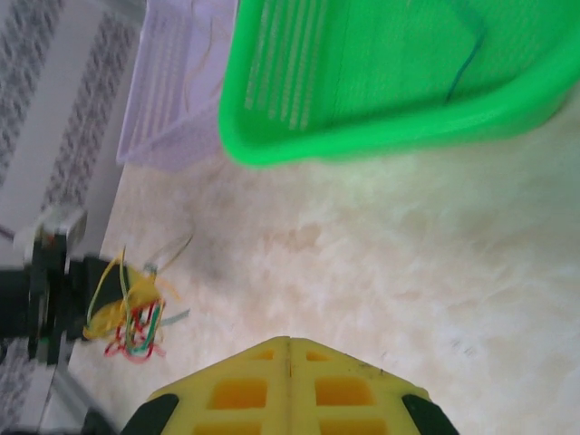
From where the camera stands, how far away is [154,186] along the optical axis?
1.927ft

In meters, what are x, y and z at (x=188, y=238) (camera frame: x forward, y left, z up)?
(0.474, 0.135, -0.023)

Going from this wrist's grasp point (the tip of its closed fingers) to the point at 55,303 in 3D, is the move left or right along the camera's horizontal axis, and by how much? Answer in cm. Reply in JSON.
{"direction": "left", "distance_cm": 18.2}

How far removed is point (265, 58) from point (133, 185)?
43.2 centimetres

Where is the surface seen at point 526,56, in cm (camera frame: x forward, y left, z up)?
(23.4, -15.7, 10.9)

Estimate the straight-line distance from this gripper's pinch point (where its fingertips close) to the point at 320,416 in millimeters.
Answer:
35

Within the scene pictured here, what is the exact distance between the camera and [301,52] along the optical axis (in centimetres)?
34.6

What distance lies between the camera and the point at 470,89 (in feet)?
0.836

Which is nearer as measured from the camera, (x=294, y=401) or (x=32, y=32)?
(x=294, y=401)

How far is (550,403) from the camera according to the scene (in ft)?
0.615

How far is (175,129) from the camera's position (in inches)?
15.66

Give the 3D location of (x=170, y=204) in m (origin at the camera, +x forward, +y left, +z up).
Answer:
(0.534, 0.179, 0.025)

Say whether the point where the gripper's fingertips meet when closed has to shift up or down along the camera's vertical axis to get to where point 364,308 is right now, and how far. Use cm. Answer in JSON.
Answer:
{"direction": "down", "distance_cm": 3.2}

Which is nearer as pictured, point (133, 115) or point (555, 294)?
point (555, 294)

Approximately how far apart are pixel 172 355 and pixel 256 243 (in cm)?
18.4

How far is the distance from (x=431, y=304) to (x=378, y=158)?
126 millimetres

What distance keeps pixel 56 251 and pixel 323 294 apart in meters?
0.217

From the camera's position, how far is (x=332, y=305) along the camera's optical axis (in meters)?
0.296

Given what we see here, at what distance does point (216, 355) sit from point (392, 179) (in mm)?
257

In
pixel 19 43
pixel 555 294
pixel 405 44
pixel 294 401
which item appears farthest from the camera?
pixel 19 43

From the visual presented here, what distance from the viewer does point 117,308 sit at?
0.299 metres

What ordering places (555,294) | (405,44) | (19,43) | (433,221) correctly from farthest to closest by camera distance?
(19,43), (405,44), (433,221), (555,294)

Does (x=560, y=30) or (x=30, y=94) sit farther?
(x=30, y=94)

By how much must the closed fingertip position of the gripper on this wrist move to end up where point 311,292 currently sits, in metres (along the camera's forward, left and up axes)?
(0.221, -0.018, -0.027)

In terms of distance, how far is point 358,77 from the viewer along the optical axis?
33.2 centimetres

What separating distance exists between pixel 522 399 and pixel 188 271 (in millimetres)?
370

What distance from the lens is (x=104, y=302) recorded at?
28.8 cm
